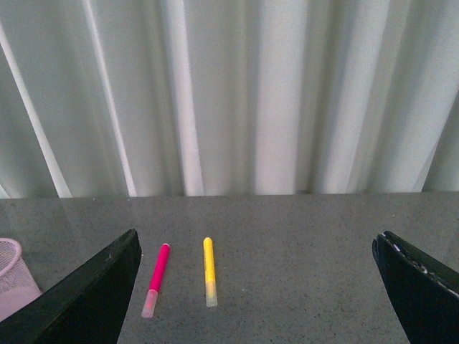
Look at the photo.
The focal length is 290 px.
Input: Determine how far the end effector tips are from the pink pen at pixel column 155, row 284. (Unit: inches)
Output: Roughly 14.8 in.
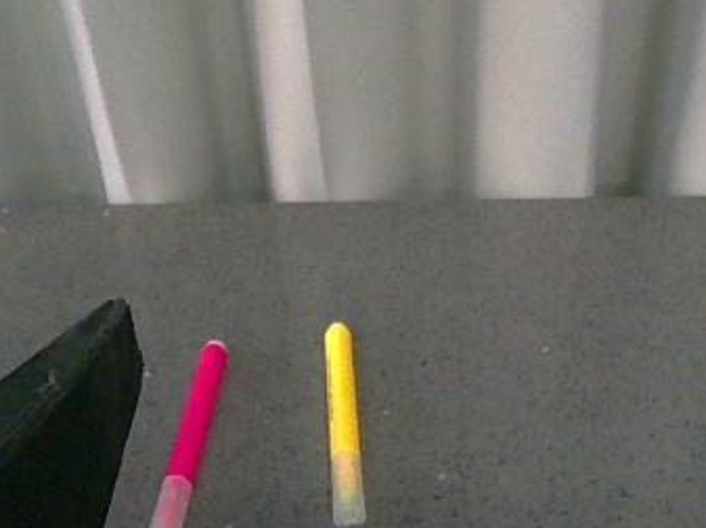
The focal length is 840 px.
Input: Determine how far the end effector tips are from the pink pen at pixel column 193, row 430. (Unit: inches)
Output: Roughly 15.1 in.
